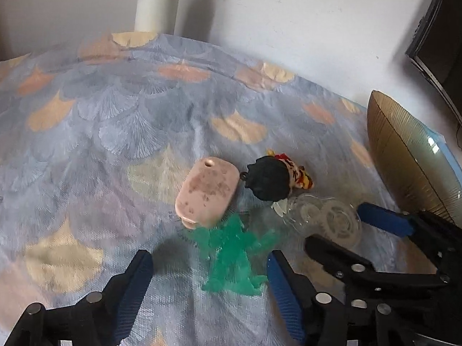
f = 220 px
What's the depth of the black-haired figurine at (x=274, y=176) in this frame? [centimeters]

Close to 14.0 cm.

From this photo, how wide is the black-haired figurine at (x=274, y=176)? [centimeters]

Maybe 3.3 cm.

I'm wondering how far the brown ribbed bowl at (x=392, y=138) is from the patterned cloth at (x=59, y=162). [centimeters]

I'd say 29.3 cm.

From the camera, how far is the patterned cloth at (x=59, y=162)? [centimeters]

It's 13.7 cm away.

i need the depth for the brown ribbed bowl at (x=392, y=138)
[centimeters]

About 15.4 cm.

